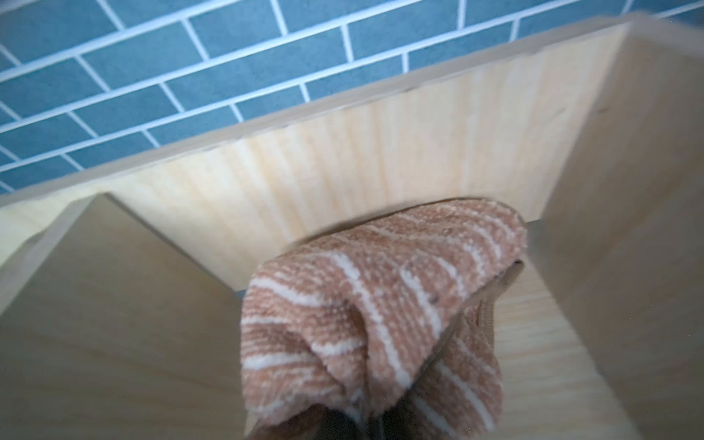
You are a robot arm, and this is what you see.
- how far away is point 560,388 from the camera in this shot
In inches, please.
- 4.6 in
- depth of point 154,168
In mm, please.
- 93 mm
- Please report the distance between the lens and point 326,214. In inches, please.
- 4.7 in
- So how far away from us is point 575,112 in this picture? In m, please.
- 0.094 m
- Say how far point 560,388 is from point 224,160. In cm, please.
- 17.8 cm
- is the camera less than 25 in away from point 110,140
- yep
